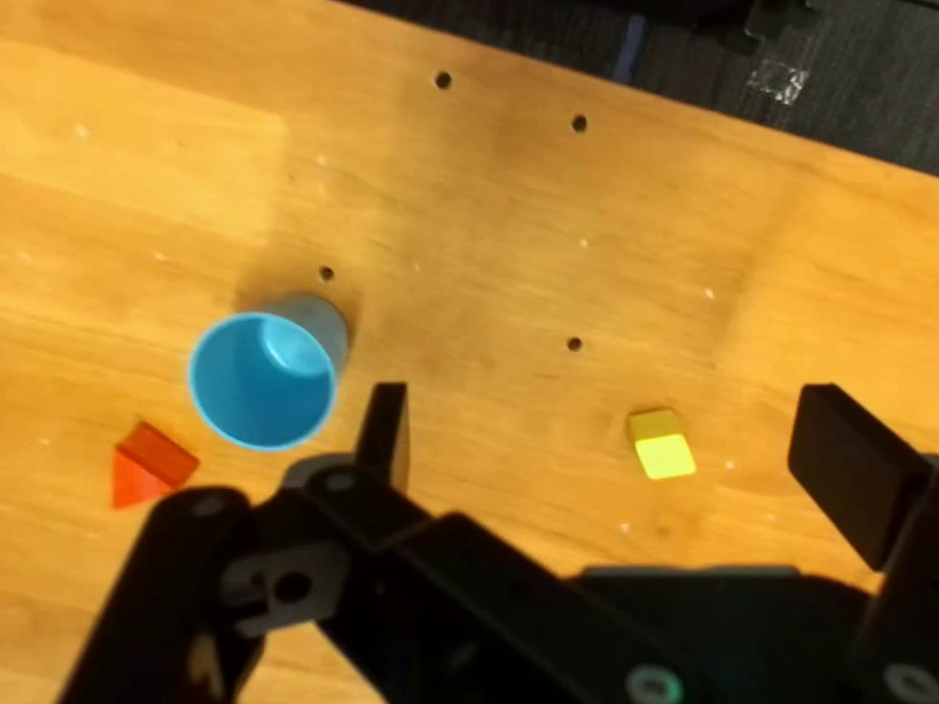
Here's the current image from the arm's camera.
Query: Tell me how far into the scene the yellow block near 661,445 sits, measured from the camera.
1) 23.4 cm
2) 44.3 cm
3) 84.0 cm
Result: 2
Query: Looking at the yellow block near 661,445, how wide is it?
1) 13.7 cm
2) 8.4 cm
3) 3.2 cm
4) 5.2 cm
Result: 3
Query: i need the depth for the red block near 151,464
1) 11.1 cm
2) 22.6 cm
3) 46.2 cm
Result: 3
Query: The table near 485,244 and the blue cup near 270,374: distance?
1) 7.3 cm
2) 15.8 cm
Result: 2
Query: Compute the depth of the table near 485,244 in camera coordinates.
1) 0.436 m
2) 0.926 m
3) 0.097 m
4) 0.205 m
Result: 1
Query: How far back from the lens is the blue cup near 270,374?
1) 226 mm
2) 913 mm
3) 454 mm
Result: 3
